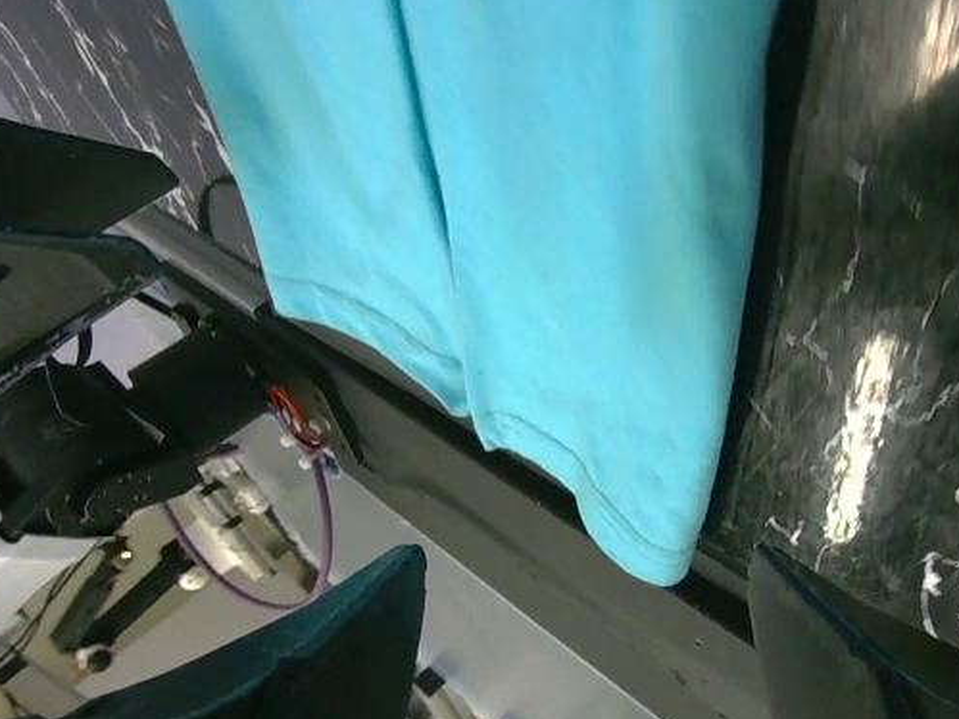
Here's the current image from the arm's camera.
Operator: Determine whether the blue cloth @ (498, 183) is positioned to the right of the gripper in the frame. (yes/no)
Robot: no
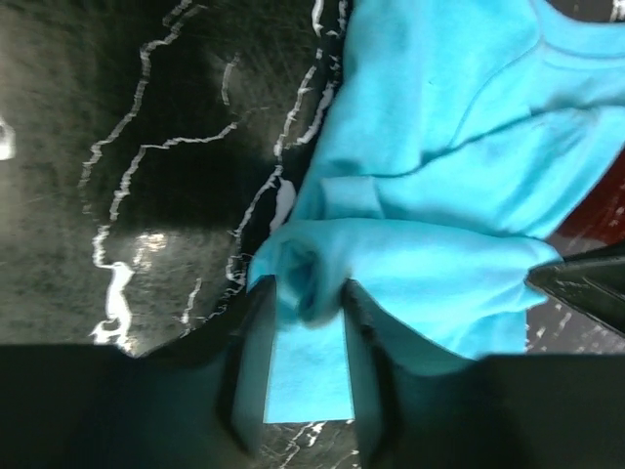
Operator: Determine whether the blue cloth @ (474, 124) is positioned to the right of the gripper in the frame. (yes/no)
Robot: yes
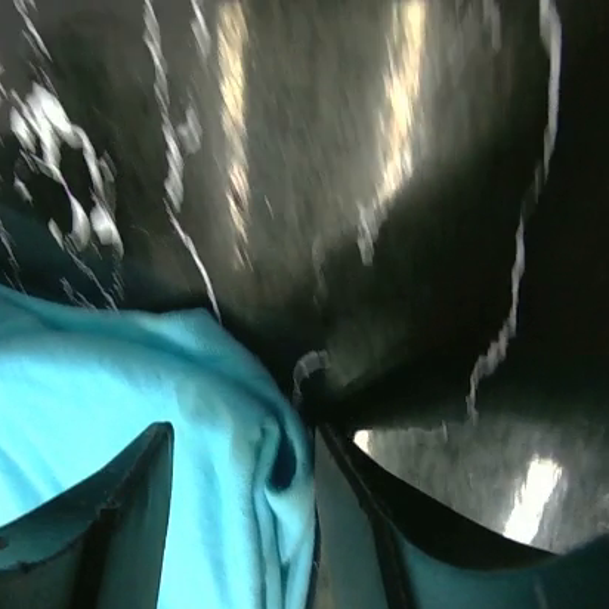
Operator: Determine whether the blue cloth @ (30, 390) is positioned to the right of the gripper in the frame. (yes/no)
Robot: no
